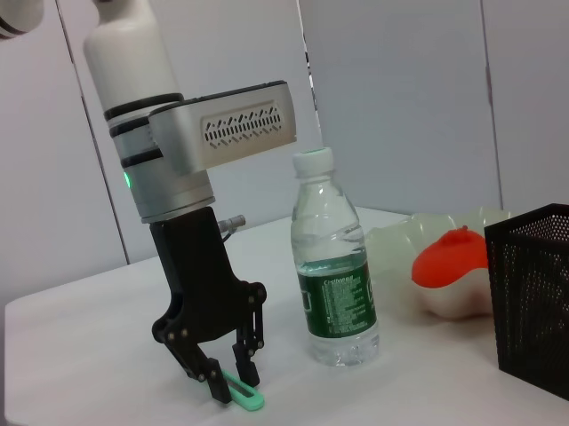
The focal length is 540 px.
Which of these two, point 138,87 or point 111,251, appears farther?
point 111,251

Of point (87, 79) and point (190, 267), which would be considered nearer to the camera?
point (190, 267)

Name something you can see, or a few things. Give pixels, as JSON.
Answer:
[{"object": "water bottle", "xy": [336, 266]}]

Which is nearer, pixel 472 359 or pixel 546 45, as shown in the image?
pixel 472 359

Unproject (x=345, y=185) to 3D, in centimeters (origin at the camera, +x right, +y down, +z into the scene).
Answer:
(10.3, -5.4, 101.0)

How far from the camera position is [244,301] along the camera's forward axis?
39.7 centimetres

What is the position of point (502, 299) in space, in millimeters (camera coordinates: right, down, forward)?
(146, 59, 374)

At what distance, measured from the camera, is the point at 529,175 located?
25.75 inches

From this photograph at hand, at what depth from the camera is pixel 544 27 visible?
1.928 ft

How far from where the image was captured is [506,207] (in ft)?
2.283

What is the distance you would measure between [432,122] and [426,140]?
32 mm

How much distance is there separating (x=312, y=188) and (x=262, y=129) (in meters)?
0.084

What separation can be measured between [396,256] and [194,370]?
0.929 ft

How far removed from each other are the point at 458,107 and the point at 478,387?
1.444 ft

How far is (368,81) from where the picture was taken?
866 mm

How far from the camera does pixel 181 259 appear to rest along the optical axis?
14.42 inches

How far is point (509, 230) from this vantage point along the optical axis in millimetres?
382

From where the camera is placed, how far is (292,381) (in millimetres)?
436
